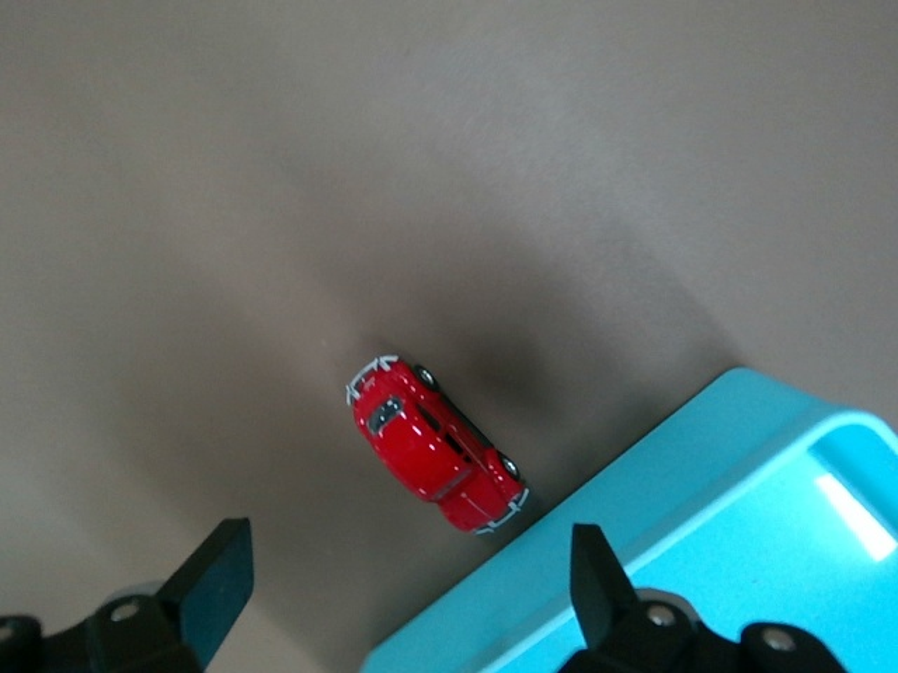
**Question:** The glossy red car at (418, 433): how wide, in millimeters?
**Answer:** It's about 50mm across.

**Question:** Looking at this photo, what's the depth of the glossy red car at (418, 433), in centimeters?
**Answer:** It's about 27.3cm away.

